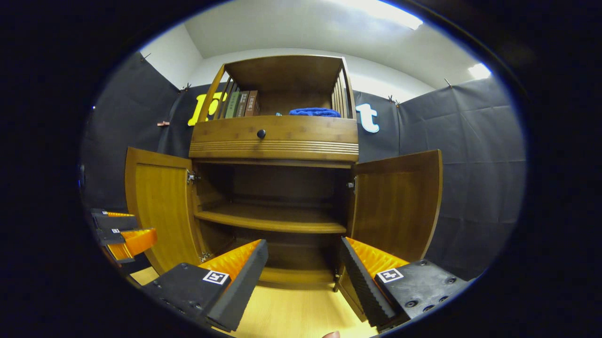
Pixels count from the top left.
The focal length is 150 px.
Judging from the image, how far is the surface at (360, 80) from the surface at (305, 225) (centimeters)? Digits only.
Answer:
141.3
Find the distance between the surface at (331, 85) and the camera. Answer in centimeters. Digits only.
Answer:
70.3
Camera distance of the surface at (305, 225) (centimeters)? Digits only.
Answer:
47.3
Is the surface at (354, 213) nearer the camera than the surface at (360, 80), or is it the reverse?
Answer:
surface at (354, 213)
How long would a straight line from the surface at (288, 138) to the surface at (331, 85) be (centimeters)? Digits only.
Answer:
57.1
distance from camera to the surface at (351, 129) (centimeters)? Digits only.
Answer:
41.8
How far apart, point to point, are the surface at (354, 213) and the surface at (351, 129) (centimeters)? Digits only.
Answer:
27.9
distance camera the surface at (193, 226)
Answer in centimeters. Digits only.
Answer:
40.5
